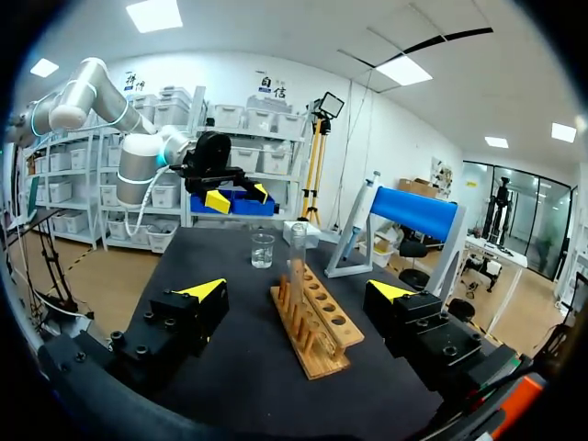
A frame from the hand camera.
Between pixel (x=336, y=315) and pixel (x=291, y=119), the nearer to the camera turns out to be pixel (x=336, y=315).
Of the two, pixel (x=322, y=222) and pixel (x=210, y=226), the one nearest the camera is pixel (x=210, y=226).
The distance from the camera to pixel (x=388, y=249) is 2.22 metres.
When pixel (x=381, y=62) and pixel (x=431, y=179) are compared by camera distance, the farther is pixel (x=431, y=179).
